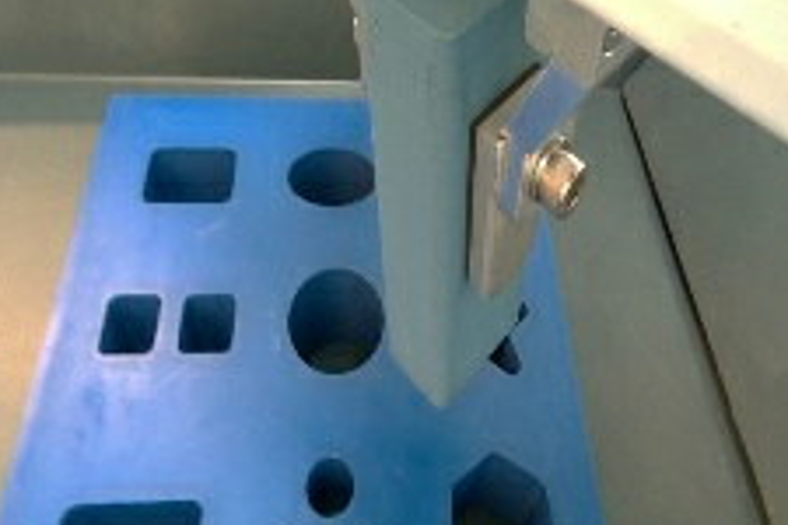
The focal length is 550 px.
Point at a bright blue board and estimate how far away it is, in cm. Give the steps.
Location: (187, 397)
Opposite edges: (23, 431), (577, 382)
Size in the image = √((577 − 23)² + (431 − 382)²) = 556 px
Physical size ≈ 22.7 cm
Distance = focal length × physical size / size in the image = 550 × 22.7 / 556 = 22.5 cm
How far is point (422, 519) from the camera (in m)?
0.212
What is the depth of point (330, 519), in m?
0.208
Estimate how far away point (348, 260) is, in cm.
26.0
